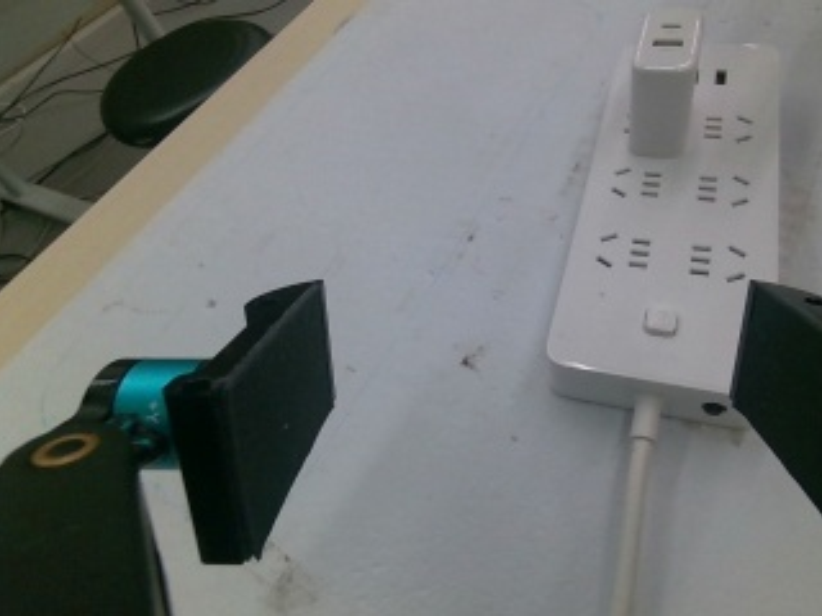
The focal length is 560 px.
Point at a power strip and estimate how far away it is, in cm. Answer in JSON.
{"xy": [674, 242], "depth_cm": 24.4}
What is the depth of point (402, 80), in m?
0.397
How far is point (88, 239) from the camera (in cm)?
38.1
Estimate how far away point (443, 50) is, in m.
0.409
